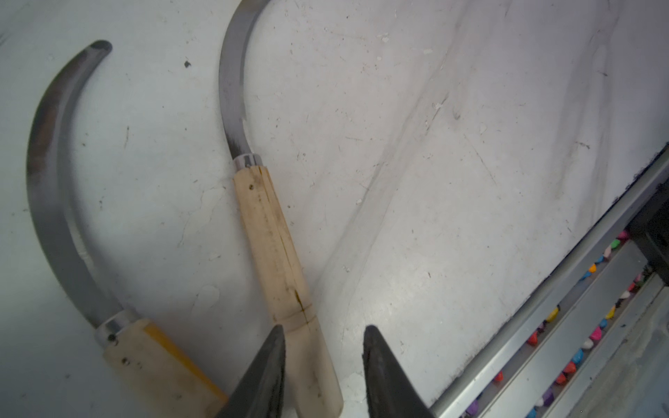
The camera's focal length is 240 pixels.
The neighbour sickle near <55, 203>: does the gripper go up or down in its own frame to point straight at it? up
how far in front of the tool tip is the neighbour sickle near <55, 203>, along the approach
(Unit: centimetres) 5.5 cm
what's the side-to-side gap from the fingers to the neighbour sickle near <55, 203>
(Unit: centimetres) 15.2 cm left
